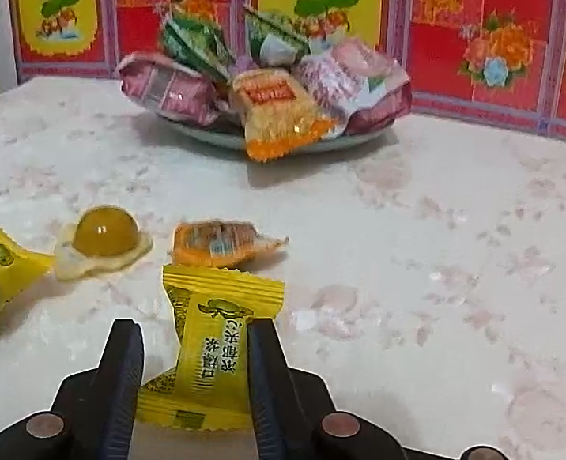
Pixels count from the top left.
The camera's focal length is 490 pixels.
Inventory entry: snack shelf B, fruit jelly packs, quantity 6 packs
**Question:** Range to the plate at (196,134)? I need it in millimetres. Leave out the unit.
**Answer:** 288

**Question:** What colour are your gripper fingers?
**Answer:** My gripper fingers are black.

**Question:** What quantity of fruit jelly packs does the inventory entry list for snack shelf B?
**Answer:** The entry lists 6 packs.

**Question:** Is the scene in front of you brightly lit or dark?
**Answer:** Brightly lit

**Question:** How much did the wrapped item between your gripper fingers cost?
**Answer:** Can't tell from the photo

**Question:** From the camera's point of view, is the point at (118,26) more than 670 millimetres away?
**Answer:** no

